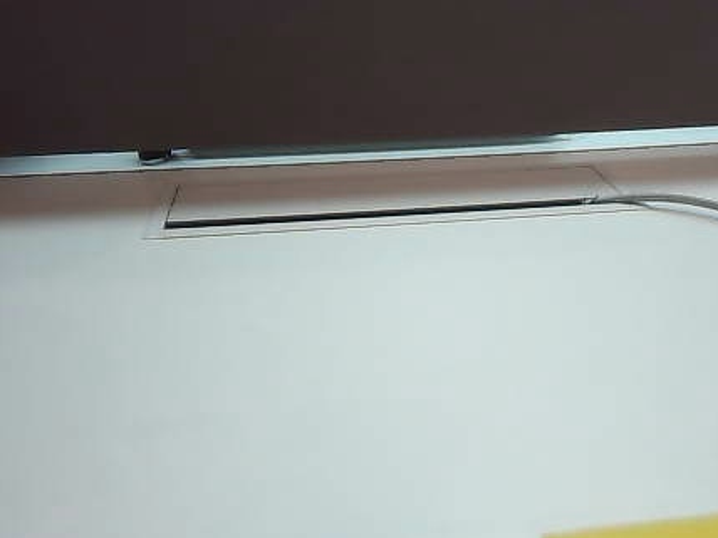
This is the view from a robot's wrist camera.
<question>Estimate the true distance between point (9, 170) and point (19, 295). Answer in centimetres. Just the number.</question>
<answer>24.6</answer>
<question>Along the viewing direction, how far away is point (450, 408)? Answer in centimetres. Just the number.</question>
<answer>38.0</answer>
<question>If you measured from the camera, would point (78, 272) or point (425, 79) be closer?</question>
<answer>point (78, 272)</answer>
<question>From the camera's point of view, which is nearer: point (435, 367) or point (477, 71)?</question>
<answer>point (435, 367)</answer>
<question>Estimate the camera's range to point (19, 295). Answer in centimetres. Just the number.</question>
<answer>50.0</answer>
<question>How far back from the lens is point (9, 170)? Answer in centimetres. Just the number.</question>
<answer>70.4</answer>
